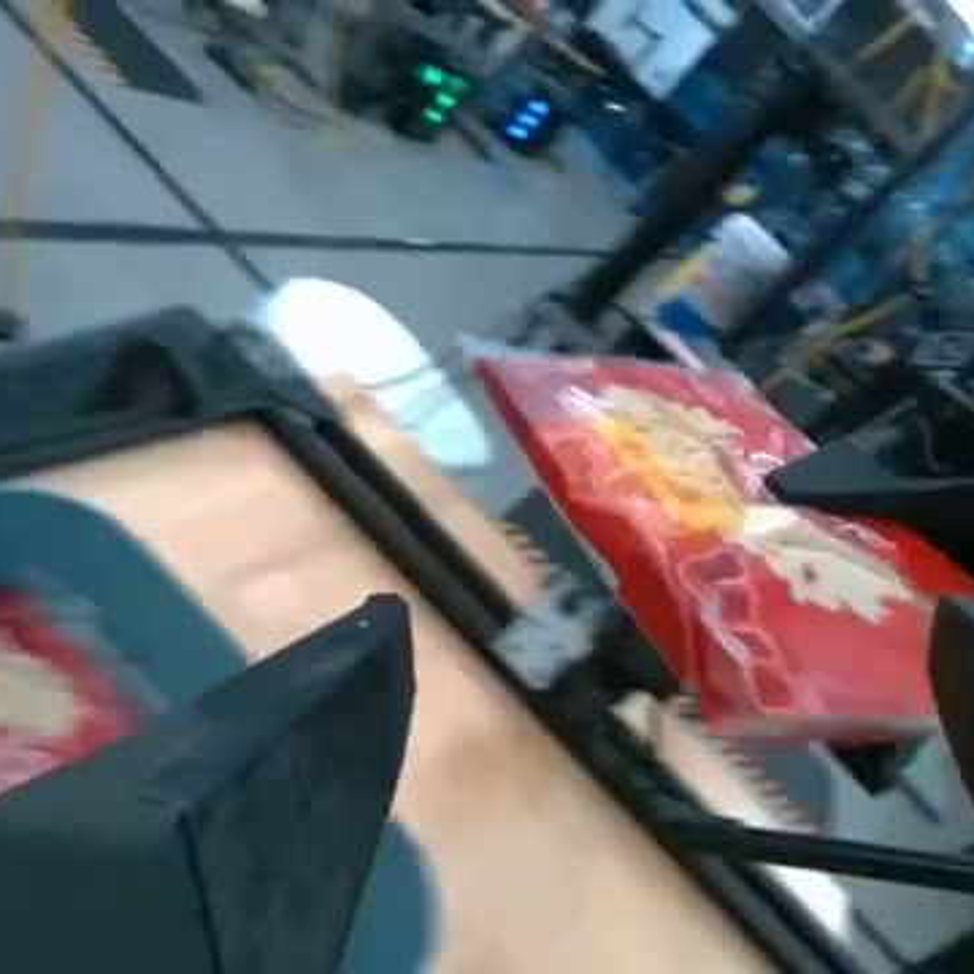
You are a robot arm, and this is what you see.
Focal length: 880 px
Input: Which side of the fingers is the red snack packet located at column 775, row 593 on, and how far over? In centimeters, please.
Output: right 2.9 cm
Input: Moving forward 6 cm along where it's aimed, does the hand stay short of the red snack packet located at column 775, row 593? True or false?
Output: true
